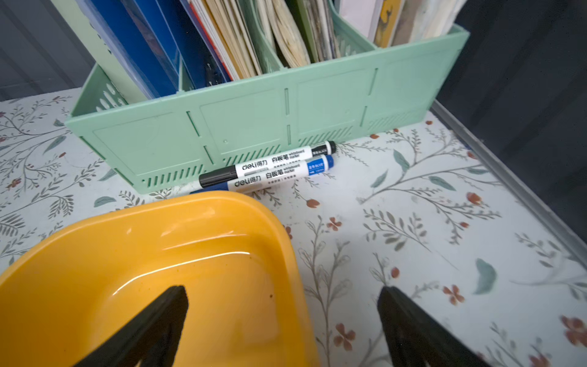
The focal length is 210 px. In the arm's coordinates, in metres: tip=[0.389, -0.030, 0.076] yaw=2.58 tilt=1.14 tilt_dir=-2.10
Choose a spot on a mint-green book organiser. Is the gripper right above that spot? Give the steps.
Mint-green book organiser: at (170, 138)
Spot straight below the gripper: (290, 317)
Error right in the image ≈ -0.102 m
Error up in the image ≈ 0.117 m
Image right, in the arm's axes = (cos(yaw), sin(yaw)) = (cos(2.58), sin(2.58)) = (-0.846, 0.533)
Image up, in the arm's axes = (-sin(yaw), cos(yaw)) = (-0.533, -0.846)
Move = error right * image right + error up * image up = -0.102 * (-0.846, 0.533) + 0.117 * (-0.533, -0.846) = (0.024, -0.153) m
New position = tip + move = (0.389, -0.030) + (0.024, -0.153) = (0.413, -0.183) m
Length of the move = sqrt(0.024^2 + (-0.153)^2) = 0.155 m
Lined up (within 0.02 m)? 0.155 >= 0.02, so no
